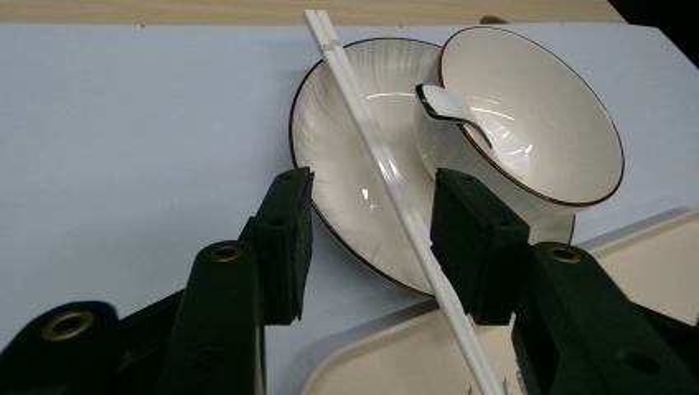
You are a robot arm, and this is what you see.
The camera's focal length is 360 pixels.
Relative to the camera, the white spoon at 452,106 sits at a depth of 147 mm.
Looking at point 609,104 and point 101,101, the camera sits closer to point 101,101.
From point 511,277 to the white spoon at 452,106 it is 87 mm.
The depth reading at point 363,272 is 195 mm.
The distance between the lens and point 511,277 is 80 mm.
